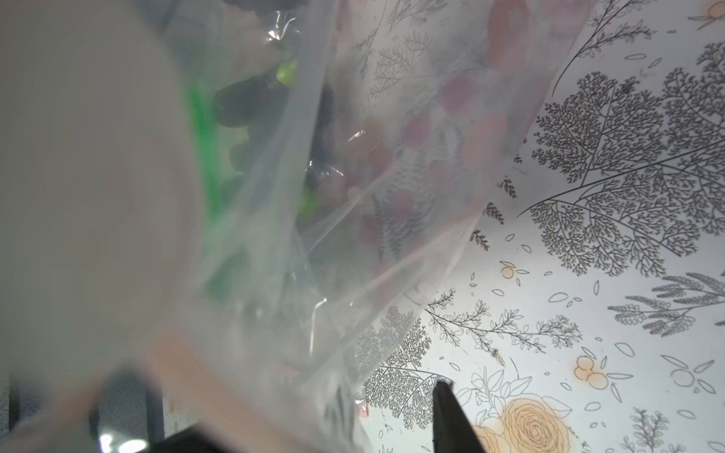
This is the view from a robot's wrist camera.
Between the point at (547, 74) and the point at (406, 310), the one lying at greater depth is the point at (406, 310).
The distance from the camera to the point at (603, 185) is 0.163 m.
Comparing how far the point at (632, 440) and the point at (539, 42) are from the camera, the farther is the point at (539, 42).
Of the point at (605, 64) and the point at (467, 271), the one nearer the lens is the point at (605, 64).
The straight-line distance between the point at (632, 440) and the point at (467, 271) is 0.119 m.
